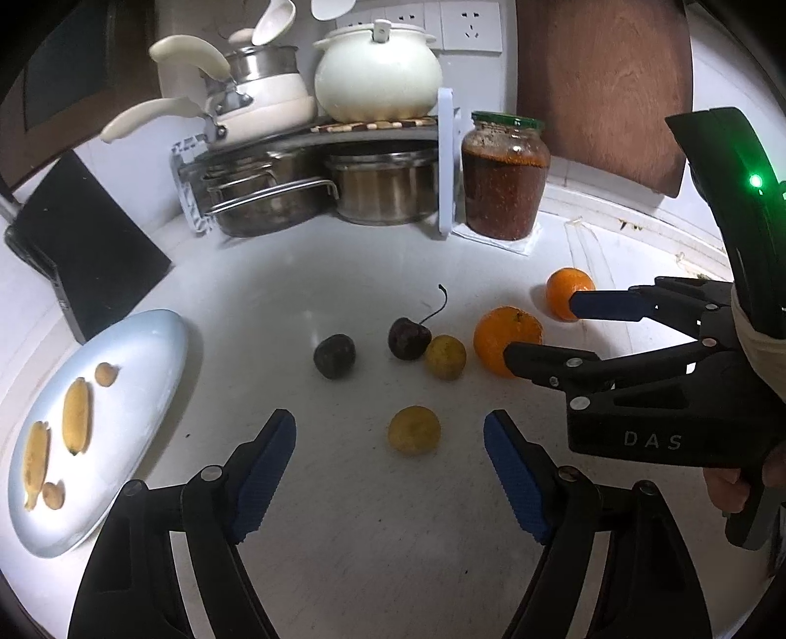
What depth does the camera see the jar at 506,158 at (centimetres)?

Approximately 25.1 cm

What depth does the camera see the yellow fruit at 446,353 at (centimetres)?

Approximately 18.3 cm

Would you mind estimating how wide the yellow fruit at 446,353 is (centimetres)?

Approximately 2.6 cm

